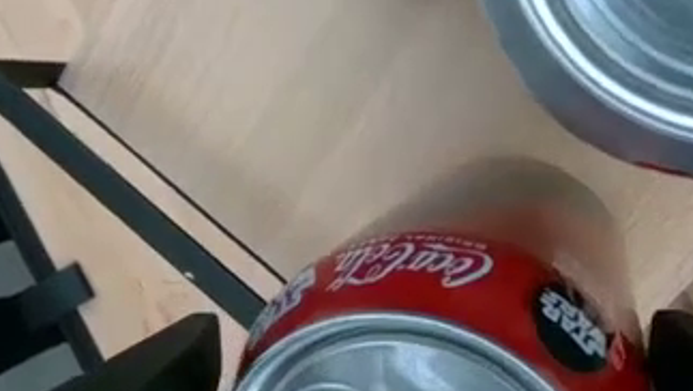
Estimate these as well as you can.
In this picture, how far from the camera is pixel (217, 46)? 21.9 cm
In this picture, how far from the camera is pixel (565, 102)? 8.2 cm
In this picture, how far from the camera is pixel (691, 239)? 18.3 cm
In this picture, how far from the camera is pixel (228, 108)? 22.2 cm
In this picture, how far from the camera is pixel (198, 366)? 9.6 cm
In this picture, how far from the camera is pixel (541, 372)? 7.7 cm
